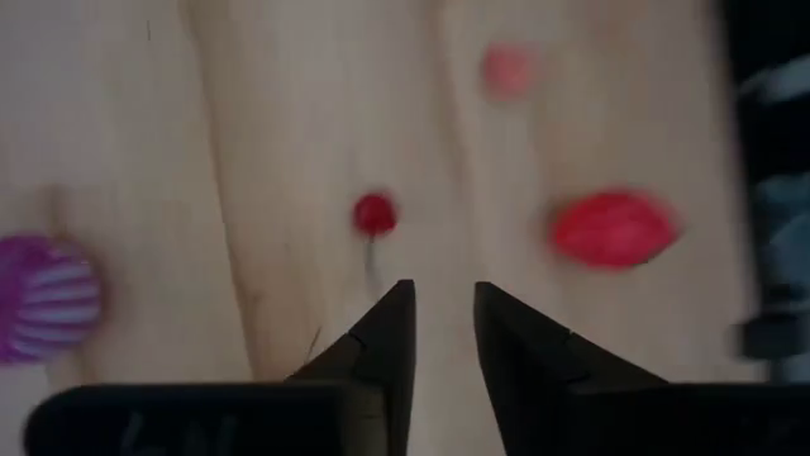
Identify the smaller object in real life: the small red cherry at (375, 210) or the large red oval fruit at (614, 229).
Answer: the small red cherry
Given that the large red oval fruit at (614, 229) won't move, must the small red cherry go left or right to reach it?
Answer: right
